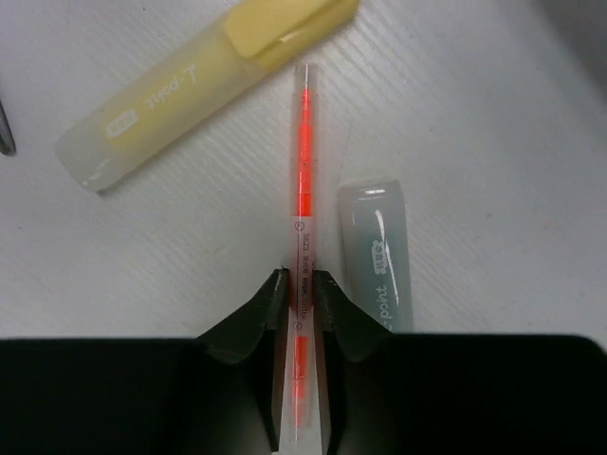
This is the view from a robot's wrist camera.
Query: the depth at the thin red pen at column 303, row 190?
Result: 13.9 cm
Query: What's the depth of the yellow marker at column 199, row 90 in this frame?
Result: 12.3 cm
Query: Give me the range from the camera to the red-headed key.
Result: not in frame
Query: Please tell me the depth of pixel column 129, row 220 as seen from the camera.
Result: 14.3 cm
